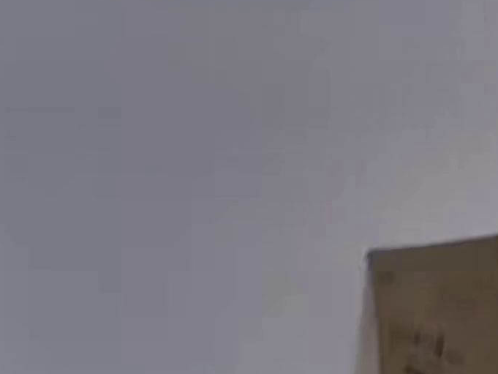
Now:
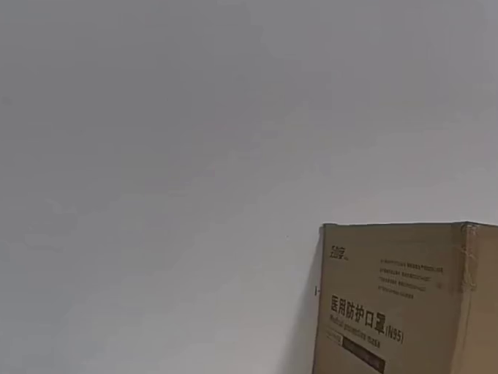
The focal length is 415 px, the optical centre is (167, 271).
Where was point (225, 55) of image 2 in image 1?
[238, 99]
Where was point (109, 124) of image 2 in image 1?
[138, 190]
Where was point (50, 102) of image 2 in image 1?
[77, 178]
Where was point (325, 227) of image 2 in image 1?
[370, 254]
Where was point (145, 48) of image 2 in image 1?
[159, 109]
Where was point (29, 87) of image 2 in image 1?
[54, 167]
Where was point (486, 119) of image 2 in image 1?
out of view
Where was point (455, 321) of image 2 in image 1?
out of view
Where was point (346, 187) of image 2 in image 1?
[384, 208]
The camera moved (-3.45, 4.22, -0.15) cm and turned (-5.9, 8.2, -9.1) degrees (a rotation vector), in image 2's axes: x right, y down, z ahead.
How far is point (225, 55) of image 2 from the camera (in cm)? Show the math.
In image 1: (238, 99)
Lens distortion: too large to triangulate
Depth: about 105.4 cm
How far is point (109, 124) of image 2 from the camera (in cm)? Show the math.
In image 1: (138, 190)
Lens distortion: too large to triangulate
Depth: about 107.0 cm
